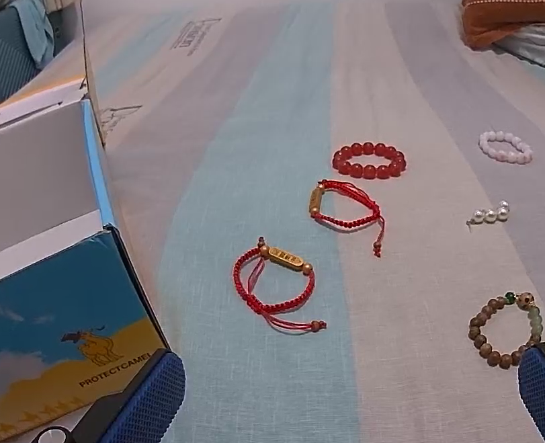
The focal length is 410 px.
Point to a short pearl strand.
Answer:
[488,214]

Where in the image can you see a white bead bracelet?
(505,148)

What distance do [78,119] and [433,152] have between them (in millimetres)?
375

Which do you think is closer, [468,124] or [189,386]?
[189,386]

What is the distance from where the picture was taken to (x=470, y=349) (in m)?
0.236

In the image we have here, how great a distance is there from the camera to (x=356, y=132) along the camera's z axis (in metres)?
0.499

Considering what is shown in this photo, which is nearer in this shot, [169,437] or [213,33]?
[169,437]

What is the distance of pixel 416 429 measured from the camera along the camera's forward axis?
0.665 ft

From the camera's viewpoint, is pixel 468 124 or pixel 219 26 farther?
pixel 219 26

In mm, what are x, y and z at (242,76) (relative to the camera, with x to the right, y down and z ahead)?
(-64, -272, 752)

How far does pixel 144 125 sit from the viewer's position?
1.972ft

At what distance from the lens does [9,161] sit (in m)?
0.342

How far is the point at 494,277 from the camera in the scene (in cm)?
28.0

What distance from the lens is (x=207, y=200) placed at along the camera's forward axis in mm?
399

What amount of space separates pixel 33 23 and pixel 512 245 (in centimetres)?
138.6

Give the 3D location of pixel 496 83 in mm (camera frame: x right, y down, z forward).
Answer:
(401, -264, 653)

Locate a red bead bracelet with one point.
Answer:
[369, 160]

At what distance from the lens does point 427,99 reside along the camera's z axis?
58.8 centimetres

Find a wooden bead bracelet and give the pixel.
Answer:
(505, 329)

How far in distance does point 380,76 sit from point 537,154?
1.149ft

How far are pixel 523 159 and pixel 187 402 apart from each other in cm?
41.7
